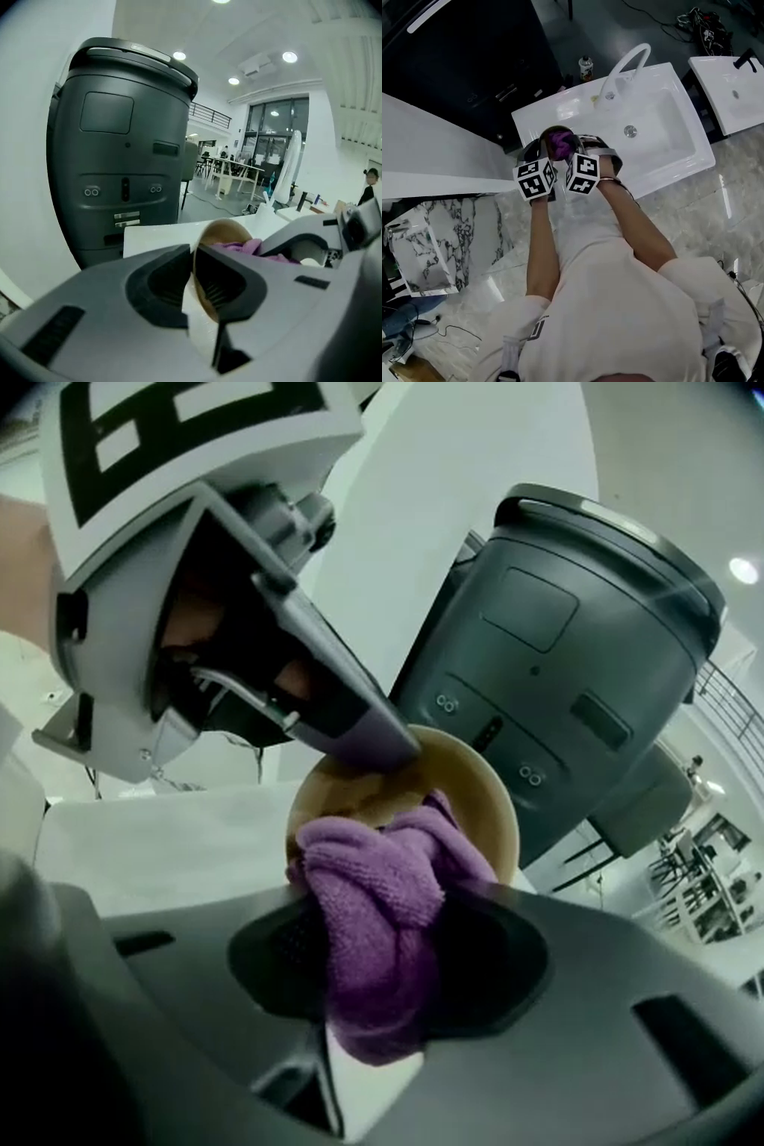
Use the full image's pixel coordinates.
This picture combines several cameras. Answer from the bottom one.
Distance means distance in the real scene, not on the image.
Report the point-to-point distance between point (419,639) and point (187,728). My estimate is 21.4 inches.
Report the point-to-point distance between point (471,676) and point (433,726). My estimate is 5.3 inches.
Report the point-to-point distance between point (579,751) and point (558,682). My estimate is 5.0 inches.
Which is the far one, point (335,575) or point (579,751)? The more distant is point (579,751).
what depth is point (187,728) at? The depth is 2.7 inches.
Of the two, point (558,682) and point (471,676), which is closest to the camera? Going with point (558,682).
